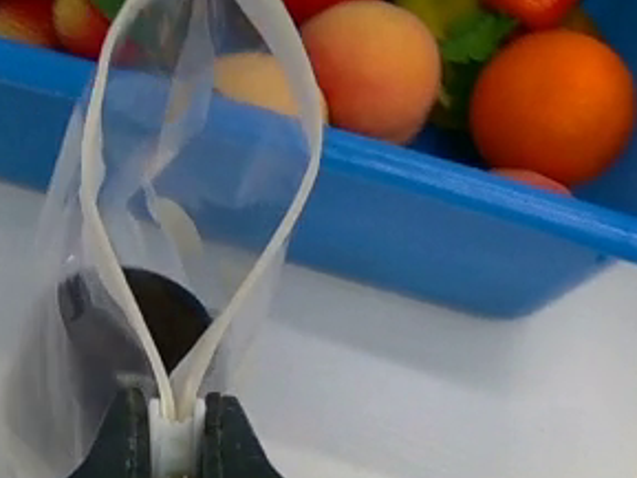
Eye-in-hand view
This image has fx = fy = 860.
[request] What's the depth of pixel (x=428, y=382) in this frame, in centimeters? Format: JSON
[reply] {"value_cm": 42.4}
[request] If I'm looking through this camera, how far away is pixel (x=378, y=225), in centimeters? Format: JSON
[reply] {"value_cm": 38.6}
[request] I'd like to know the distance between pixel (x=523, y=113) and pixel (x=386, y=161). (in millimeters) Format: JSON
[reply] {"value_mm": 126}
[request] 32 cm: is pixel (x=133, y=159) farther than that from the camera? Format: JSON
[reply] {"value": false}
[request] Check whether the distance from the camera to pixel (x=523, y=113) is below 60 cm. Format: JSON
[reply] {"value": true}
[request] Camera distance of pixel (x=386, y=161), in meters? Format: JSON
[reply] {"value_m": 0.327}
